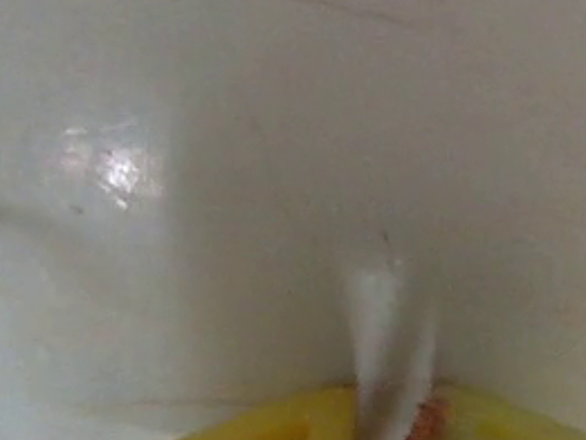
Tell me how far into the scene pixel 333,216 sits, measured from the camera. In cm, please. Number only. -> 8.2
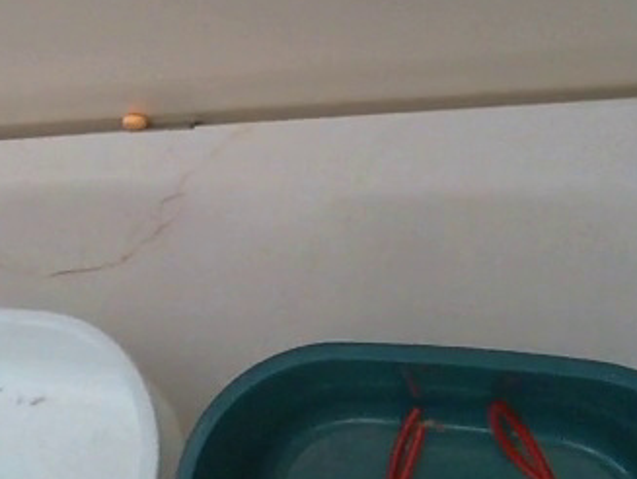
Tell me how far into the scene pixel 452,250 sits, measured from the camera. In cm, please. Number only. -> 30.6
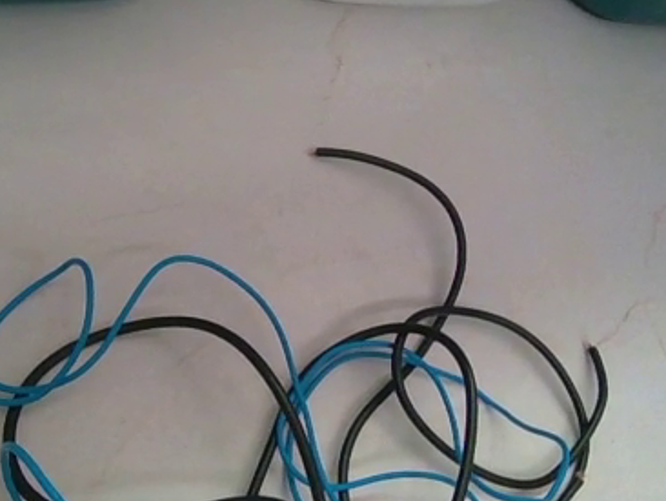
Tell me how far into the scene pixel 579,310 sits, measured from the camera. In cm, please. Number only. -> 28.9
